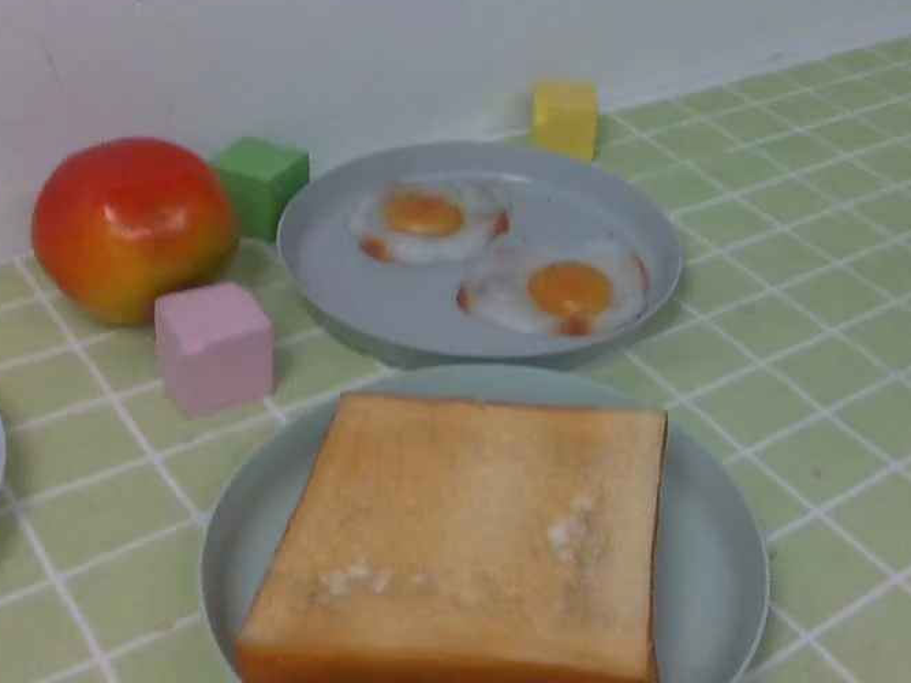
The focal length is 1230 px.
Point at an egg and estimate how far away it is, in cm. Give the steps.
Pixel: (549, 291)
Endpoints: (456, 298), (648, 283)
Span in pixels = √((648 − 456)² + (298 − 283)²) = 193 px
Actual span ≈ 9.0 cm
Depth = focal length × actual span / span in pixels = 1230 × 9.0 / 193 = 57.4 cm
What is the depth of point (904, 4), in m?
0.930
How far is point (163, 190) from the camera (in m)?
0.497
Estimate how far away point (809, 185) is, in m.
0.708
